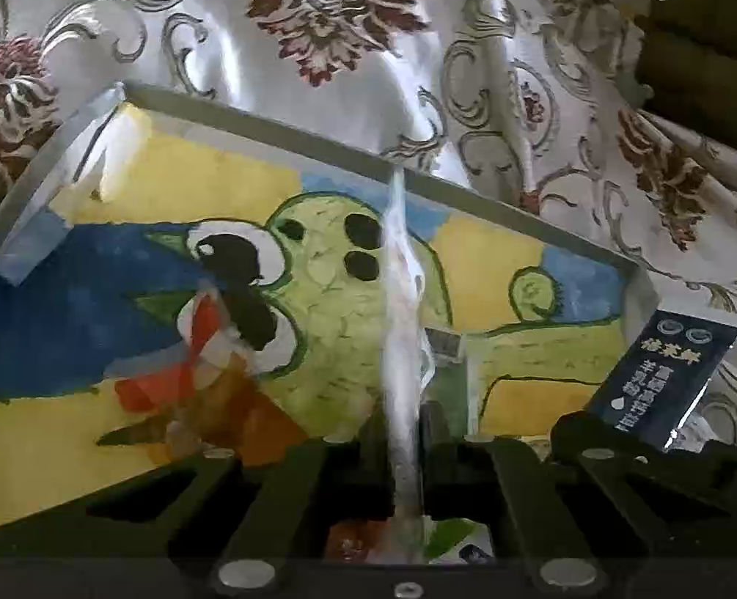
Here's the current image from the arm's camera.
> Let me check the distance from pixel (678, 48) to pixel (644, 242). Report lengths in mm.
Roughly 327 millimeters.
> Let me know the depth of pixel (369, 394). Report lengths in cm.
Roughly 24.5 centimeters.
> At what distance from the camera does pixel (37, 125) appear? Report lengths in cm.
Roughly 25.5 centimeters.
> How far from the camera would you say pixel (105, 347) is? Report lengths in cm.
Roughly 21.3 centimeters.
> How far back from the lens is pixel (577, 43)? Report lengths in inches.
Roughly 26.7 inches.
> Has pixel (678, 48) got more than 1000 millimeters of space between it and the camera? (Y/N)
N.
